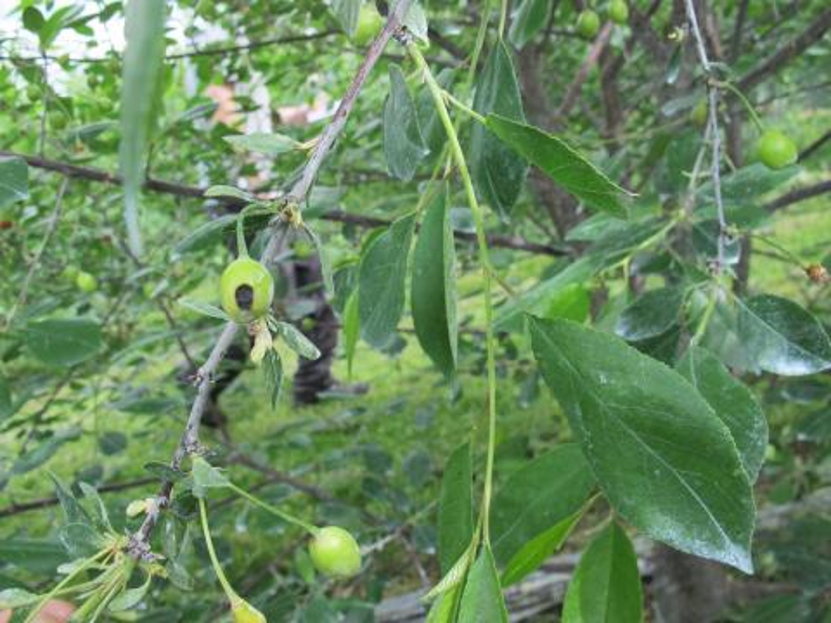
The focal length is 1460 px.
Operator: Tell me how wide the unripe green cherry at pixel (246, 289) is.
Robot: Probably around 0.010 meters.
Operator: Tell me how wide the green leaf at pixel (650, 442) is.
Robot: Probably around 0.026 meters.
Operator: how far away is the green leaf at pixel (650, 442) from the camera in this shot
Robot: I'd estimate 0.282 meters.
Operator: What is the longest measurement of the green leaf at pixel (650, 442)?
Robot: I'd put the green leaf at pixel (650, 442) at 0.064 meters.
